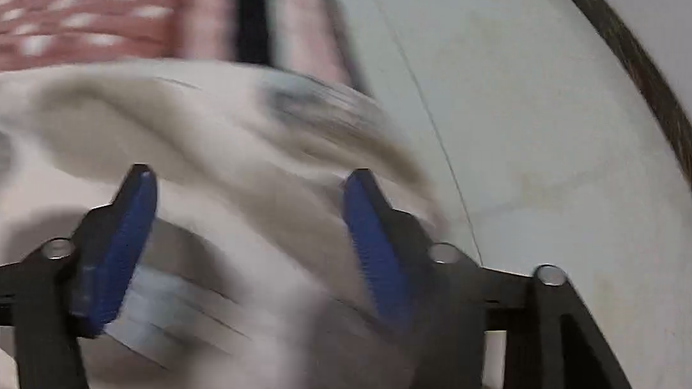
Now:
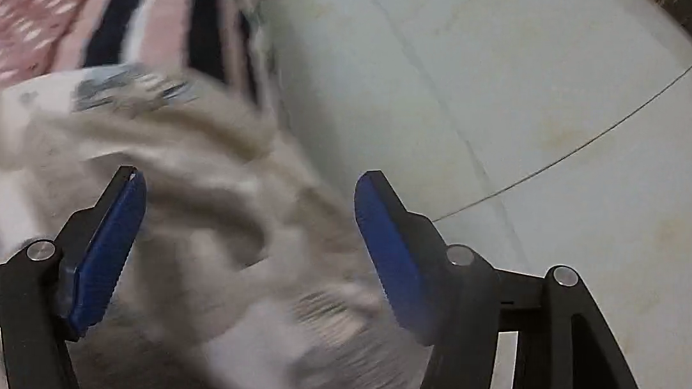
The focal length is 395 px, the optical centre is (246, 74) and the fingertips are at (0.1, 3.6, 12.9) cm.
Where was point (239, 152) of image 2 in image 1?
[406, 179]
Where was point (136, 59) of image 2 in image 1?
[304, 68]
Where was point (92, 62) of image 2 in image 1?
[248, 58]
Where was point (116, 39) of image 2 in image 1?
[262, 35]
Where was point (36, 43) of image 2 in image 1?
[135, 6]
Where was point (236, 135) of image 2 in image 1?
[412, 165]
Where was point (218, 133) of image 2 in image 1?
[396, 162]
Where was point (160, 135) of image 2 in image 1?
[356, 161]
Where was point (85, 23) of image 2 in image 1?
[213, 2]
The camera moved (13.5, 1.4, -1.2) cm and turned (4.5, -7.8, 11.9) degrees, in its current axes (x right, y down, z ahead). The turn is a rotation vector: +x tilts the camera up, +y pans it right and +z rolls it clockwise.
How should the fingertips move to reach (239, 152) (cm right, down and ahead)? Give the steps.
In image 1: (406, 179)
Lens distortion: too large to triangulate
Depth ≈ 17.7 cm
Right of the camera = (x − centre x) × depth ÷ focal length = (239 − 246) × 17.7 ÷ 395 = -0.3 cm
Down from the camera = (y − centre y) × depth ÷ focal length = (152 − 74) × 17.7 ÷ 395 = 3.5 cm
Offset = (right, down, depth) − fingertips = (-0.3, 3.5, 17.7) − (0.1, 3.6, 12.9) = (-0.4, -0.1, 4.8) cm
Is that point where the fingertips would close? no
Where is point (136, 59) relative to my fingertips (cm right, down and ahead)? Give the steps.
In image 1: (304, 68)
Lens distortion: small
With the camera's turn undone = (304, 68) rotated by (-4.5, 7.8, -11.9) degrees = (361, 81)
Disparity in x = 361 − 136 = 225 px
Pixels from centre = 361 − 246 = 115 px
Depth = (focal length × move right − pixels from centre × move ahead) ÷ disparity = (395 × 13.5 − 115 × (-1.2)) ÷ 225 = (5332.5 − (-138)) ÷ 225 = 5470.5 ÷ 225 = 24.3 cm
Right of the camera ≈ -7.0 cm
Down from the camera ≈ -1.0 cm
Offset = (right, down, depth) − fingertips = (-7.0, -1.0, 24.3) − (0.1, 3.6, 12.9) = (-7.1, -4.6, 11.4) cm
Is that point where the fingertips would close? no
